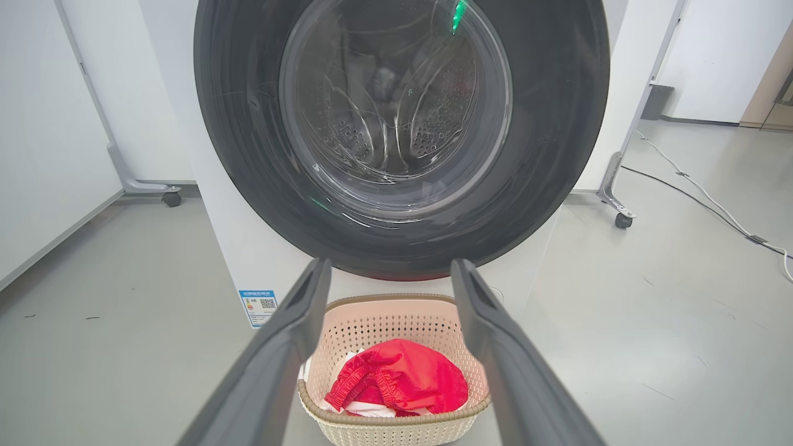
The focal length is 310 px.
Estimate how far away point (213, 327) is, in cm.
63.9
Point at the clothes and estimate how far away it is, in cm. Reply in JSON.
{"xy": [403, 381], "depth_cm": 43.4}
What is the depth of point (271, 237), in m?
0.486
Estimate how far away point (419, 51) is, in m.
0.377
